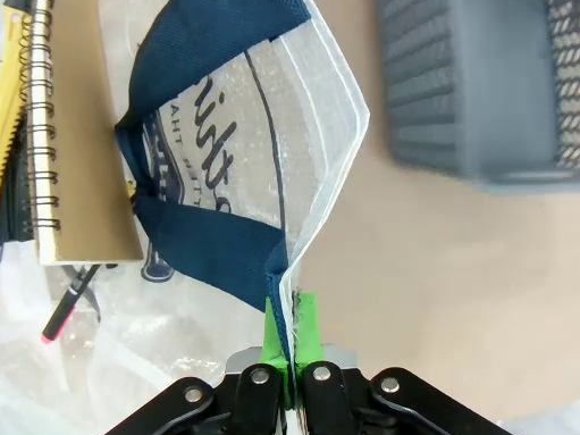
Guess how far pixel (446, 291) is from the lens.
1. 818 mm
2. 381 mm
2.
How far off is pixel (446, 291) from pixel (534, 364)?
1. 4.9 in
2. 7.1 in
2.
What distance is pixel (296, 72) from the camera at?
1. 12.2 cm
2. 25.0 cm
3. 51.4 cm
1.
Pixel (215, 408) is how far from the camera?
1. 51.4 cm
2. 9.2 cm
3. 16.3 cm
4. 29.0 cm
2.
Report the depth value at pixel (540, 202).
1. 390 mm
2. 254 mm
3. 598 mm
1.
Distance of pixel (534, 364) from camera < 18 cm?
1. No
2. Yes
1.
